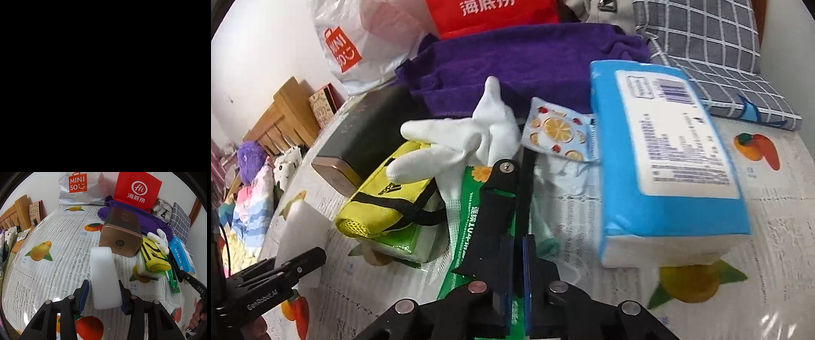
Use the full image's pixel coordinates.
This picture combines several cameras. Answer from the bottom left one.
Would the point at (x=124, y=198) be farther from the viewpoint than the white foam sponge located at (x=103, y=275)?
yes
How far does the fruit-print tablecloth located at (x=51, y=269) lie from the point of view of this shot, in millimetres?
131 millimetres
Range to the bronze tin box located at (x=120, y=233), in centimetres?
13.2 centimetres
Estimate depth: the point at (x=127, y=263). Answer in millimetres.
167 millimetres
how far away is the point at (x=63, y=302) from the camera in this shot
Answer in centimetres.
6.3 centimetres
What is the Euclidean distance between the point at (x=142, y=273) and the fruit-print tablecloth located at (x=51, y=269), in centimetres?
17.8 centimetres
